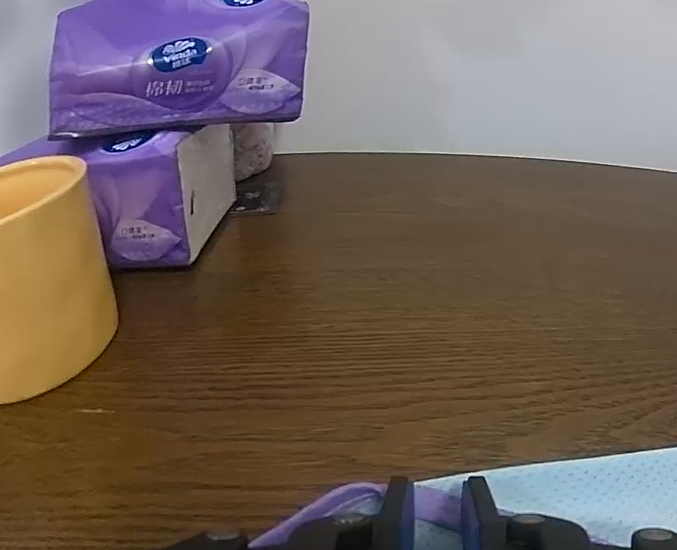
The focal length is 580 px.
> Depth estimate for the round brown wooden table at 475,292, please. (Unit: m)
I'd say 0.281 m.
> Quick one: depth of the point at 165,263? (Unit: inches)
Looks like 12.0 in.
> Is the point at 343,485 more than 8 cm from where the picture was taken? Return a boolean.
True
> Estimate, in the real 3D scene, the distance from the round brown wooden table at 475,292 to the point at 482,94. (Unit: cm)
Straight line: 27.5 cm.
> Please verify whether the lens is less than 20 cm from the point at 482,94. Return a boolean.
False
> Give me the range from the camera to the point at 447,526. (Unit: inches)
I'd say 6.0 in.
